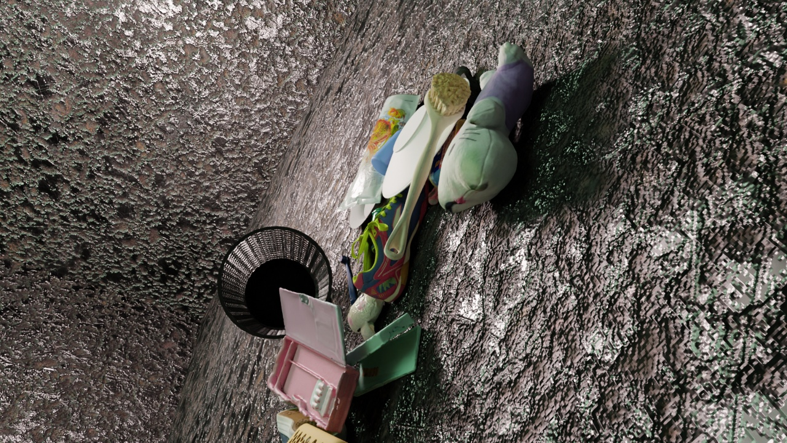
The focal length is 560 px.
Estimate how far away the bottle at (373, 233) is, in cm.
102.6
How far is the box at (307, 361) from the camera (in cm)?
85.2
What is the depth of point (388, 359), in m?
0.789
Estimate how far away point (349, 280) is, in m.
1.131
